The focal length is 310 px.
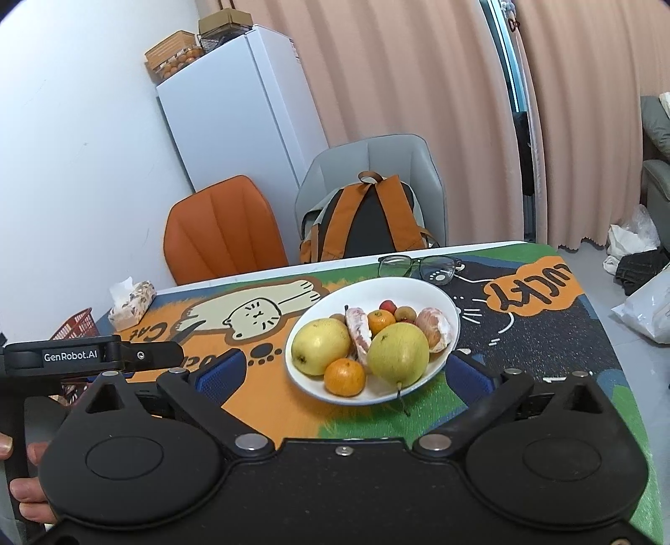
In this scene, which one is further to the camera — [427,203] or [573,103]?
[573,103]

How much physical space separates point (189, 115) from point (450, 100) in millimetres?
1177

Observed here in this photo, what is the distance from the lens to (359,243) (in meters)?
0.787

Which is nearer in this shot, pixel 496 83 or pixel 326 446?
pixel 326 446

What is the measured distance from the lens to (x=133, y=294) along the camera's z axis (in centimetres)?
66.7

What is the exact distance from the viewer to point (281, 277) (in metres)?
0.624

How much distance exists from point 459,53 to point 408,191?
3.175 feet

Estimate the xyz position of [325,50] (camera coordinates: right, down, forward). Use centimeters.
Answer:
(-8.9, -111.3, 124.6)

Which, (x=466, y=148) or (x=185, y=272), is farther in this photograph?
(x=466, y=148)

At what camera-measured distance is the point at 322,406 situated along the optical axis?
327mm

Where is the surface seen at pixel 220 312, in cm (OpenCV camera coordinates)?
(-24.1, 7.1, 57.2)

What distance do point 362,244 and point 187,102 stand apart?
97.6 cm

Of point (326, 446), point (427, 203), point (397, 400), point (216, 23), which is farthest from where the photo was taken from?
point (216, 23)

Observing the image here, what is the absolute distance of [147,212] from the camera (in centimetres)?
103.0

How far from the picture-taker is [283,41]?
108.4 cm

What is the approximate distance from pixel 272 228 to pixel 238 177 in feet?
0.867

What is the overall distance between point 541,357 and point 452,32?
4.877ft

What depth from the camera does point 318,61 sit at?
1.288 meters

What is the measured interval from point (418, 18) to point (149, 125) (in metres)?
1.303

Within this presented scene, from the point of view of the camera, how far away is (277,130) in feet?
3.507

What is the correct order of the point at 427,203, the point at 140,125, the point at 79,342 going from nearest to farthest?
the point at 79,342 < the point at 427,203 < the point at 140,125

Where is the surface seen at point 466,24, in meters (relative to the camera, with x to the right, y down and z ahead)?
(0.575, -1.183, 1.028)

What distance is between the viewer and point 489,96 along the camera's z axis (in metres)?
1.201
